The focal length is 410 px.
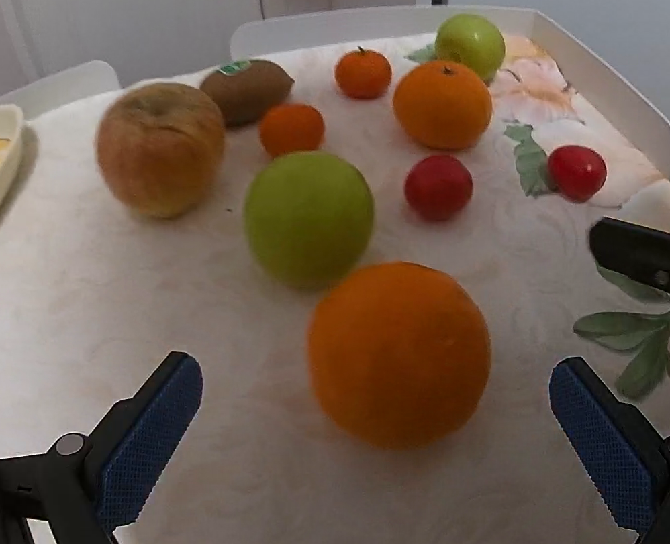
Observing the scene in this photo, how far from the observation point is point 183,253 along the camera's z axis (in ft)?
0.638

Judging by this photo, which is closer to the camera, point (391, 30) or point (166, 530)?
point (166, 530)

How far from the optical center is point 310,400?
150 mm

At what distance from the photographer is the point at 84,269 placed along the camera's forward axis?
0.633 ft

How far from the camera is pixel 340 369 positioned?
0.111 metres

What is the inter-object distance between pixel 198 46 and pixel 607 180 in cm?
118.6

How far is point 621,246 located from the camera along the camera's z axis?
11.5cm

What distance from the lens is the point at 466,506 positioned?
12.1 centimetres

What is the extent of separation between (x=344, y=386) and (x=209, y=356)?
7.5 centimetres

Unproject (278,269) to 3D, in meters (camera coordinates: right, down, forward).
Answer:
(-0.022, -0.001, 0.158)

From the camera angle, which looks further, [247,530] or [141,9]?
[141,9]

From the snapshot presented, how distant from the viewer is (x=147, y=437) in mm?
81

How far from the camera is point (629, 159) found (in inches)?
8.20

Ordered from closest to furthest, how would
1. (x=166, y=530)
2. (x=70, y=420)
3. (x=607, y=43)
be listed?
(x=166, y=530), (x=70, y=420), (x=607, y=43)

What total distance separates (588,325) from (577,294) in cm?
1.7

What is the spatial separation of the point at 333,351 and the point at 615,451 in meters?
0.077

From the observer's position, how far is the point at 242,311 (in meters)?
0.174

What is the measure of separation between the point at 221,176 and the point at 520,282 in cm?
16.8

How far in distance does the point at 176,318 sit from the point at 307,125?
0.392ft

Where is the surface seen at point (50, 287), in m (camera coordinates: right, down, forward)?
(-0.157, 0.012, 0.187)

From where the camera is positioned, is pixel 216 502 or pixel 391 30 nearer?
pixel 216 502

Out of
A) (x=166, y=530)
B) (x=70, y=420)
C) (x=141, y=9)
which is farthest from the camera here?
(x=141, y=9)

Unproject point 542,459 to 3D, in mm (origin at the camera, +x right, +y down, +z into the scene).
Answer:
(73, 71, 126)
